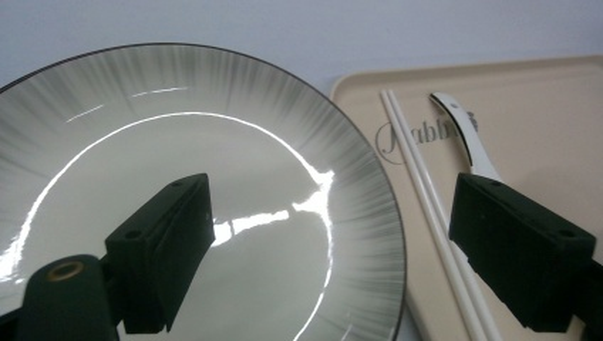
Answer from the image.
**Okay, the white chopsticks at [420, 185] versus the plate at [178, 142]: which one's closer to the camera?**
plate

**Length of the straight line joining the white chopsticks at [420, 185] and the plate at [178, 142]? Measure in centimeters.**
14.2

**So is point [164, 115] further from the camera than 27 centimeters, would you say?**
No

